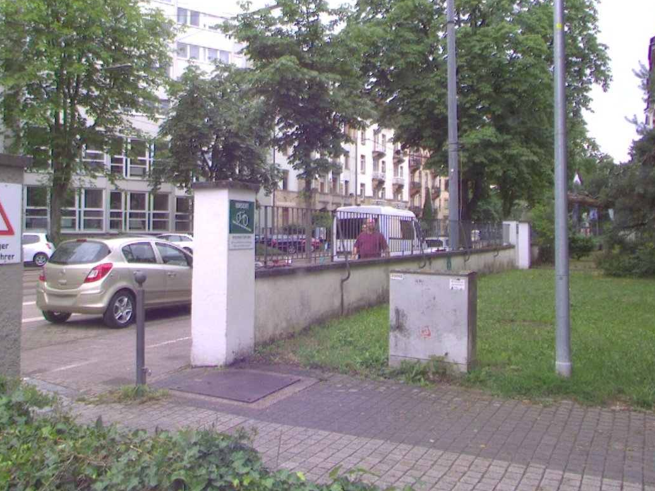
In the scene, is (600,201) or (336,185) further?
(336,185)

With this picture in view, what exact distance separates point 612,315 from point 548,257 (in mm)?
16560

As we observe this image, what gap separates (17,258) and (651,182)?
55.8ft

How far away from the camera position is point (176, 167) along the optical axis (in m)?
37.7

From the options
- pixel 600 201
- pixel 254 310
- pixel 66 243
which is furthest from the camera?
pixel 600 201

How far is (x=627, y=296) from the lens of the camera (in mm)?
13438

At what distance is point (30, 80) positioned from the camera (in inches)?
957

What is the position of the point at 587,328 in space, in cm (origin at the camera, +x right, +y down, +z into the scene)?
(347, 106, 869)

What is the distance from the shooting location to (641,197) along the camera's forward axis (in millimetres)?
17248

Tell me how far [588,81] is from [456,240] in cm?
2045

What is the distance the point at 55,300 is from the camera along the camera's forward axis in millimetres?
9732

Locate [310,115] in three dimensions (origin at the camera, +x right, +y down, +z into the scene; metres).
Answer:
(-0.49, -3.39, 16.65)

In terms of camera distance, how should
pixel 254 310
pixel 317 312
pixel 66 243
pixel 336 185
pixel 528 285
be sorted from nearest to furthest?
pixel 254 310 → pixel 317 312 → pixel 66 243 → pixel 528 285 → pixel 336 185

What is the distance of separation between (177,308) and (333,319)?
5.10 m

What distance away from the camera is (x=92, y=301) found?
969 cm

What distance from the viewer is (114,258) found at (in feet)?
32.9

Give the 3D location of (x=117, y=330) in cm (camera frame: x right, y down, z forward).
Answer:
(-340, 132, 987)

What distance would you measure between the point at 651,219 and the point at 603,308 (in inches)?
284

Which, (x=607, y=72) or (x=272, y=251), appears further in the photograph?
(x=607, y=72)

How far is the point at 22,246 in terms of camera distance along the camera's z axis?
411 centimetres

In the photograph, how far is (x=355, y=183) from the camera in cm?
7682

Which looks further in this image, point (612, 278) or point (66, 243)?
point (612, 278)

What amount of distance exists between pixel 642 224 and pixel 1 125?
3142 centimetres
